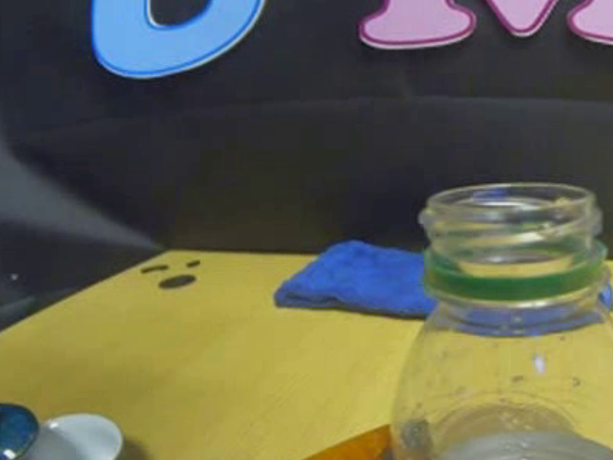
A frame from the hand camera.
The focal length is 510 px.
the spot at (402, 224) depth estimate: 66.3 centimetres
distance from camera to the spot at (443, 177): 61.5 centimetres
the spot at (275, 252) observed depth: 76.7 centimetres
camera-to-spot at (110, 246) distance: 83.4 centimetres
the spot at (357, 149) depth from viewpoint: 64.5 centimetres
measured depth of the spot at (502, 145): 56.9 centimetres
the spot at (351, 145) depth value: 64.5 centimetres
